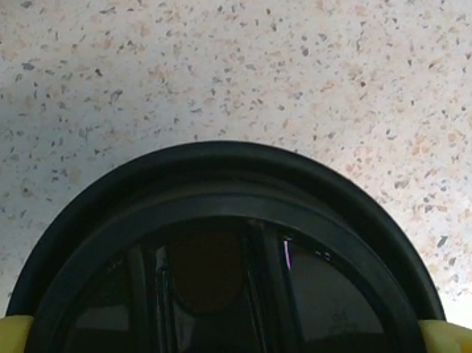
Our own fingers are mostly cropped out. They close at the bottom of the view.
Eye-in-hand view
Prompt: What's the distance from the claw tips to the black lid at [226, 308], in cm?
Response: About 1.1 cm

